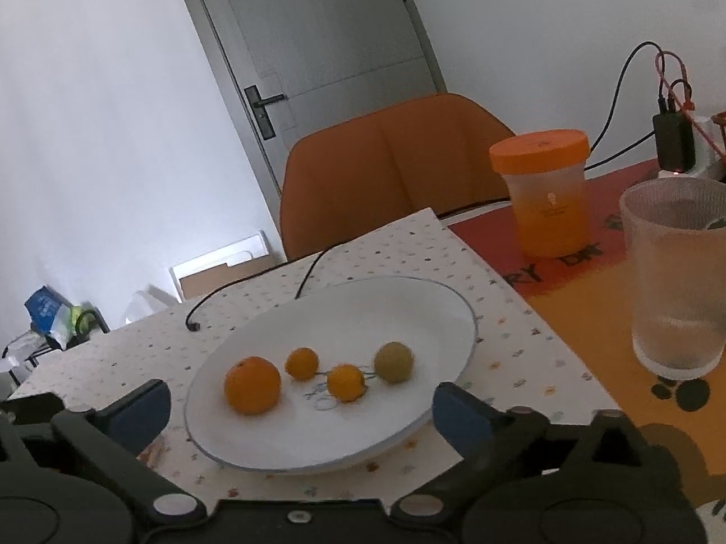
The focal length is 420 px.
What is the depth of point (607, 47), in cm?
55.7
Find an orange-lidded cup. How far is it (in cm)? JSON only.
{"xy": [547, 194], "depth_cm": 31.0}
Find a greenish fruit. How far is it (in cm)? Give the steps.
Position in the image: (393, 361)
Endpoints: (393, 341), (393, 385)
Size in the image = 385 - 341 = 44 px
Real size ≈ 2.8 cm
Distance from the camera = focal length × real size / size in the image = 420 × 2.8 / 44 = 26.7 cm
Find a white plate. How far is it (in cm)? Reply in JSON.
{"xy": [450, 318], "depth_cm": 26.5}
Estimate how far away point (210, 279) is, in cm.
174.9
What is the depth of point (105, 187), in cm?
166.2
